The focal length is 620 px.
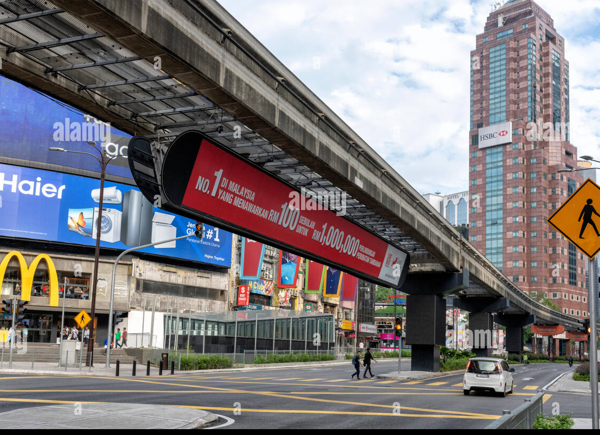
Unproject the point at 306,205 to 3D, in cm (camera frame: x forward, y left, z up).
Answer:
(2132, -23, 41)

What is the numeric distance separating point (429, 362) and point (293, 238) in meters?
22.8

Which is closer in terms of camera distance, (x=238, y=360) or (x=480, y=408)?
(x=480, y=408)

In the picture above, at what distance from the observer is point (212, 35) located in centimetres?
1314

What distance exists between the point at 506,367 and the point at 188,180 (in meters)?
18.6

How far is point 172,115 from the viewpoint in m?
15.7

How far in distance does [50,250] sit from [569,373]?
5048cm

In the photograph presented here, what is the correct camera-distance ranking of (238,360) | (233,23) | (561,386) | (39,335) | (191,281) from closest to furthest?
1. (233,23)
2. (561,386)
3. (238,360)
4. (39,335)
5. (191,281)

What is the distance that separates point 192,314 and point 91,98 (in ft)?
112

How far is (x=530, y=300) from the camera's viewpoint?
255 feet

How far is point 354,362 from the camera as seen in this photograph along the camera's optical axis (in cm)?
3522

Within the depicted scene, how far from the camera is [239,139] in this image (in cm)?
1709

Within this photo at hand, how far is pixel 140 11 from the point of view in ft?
35.4

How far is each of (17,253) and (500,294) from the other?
1637 inches

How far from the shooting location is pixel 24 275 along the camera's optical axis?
2078 inches

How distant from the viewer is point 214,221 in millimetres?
16619

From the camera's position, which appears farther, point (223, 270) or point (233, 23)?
point (223, 270)

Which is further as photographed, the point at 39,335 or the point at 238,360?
the point at 39,335

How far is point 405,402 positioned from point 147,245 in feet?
54.1

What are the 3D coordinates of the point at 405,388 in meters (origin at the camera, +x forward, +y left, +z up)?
(28.37, -4.91, -7.92)

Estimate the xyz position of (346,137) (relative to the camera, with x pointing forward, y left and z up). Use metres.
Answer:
(20.38, -1.55, 2.62)

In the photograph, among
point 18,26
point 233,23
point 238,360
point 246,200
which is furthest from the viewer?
point 238,360

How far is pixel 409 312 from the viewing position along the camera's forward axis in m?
39.7
